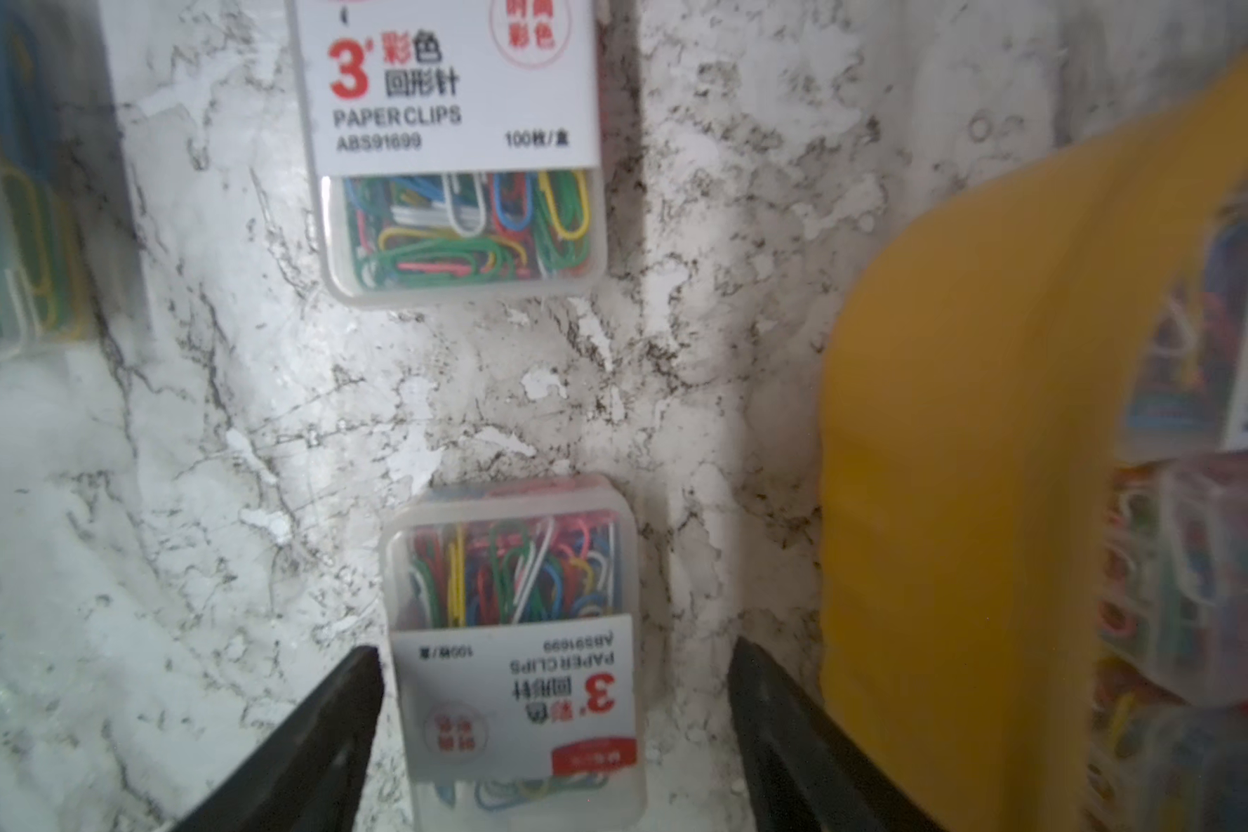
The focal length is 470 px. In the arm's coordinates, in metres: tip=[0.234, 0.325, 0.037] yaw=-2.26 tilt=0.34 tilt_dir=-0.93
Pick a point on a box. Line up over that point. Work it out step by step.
Box: pixel (959, 438)
Going straight down, the gripper lands at: (560, 678)
Offset right in the picture ≈ 0.053 m
Offset up in the picture ≈ 0.050 m
Picture right, in the arm's axes = (cos(yaw), sin(yaw)) = (cos(-2.26), sin(-2.26)) = (-0.636, -0.772)
Picture up, in the arm's axes = (-sin(yaw), cos(yaw)) = (0.772, -0.636)
Move = offset right × picture right + offset up × picture up = 0.053 × (-0.636, -0.772) + 0.050 × (0.772, -0.636) = (0.005, -0.073) m
New position = tip + move = (0.234, 0.325) + (0.005, -0.073) = (0.239, 0.252) m
Distance to move = √(0.005² + (-0.073)²) = 0.073 m
Lined up before moving (within 0.02 m)? 0.073 ≥ 0.02, so no
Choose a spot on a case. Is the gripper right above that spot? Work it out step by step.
Case: pixel (507, 569)
Going straight down, the gripper lands at: (560, 678)
Offset right in the picture ≈ -0.010 m
Offset up in the picture ≈ 0.022 m
Picture right, in the arm's axes = (cos(yaw), sin(yaw)) = (cos(-2.26), sin(-2.26)) = (-0.636, -0.772)
Picture up, in the arm's axes = (-sin(yaw), cos(yaw)) = (0.772, -0.636)
Move = offset right × picture right + offset up × picture up = -0.010 × (-0.636, -0.772) + 0.022 × (0.772, -0.636) = (0.023, -0.006) m
New position = tip + move = (0.234, 0.325) + (0.023, -0.006) = (0.257, 0.319) m
Distance to move = √(0.023² + (-0.006)²) = 0.024 m
Lined up (within 0.02 m)? 0.024 ≥ 0.02, so no
